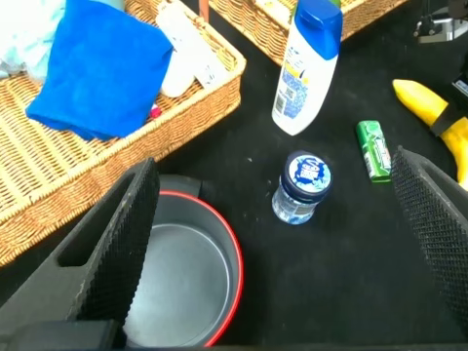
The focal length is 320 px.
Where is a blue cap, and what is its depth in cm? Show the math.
Position in the image: (319, 14)
Edges: (298, 29), (341, 29)
Span in the image = 341 - 298 = 43 px
True span: about 3.9 cm
Depth = focal length * true span / span in the image = 320 * 3.9 / 43 = 29.0 cm
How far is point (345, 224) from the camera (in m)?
0.359
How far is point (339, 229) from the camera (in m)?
0.356
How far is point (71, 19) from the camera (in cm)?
35.7
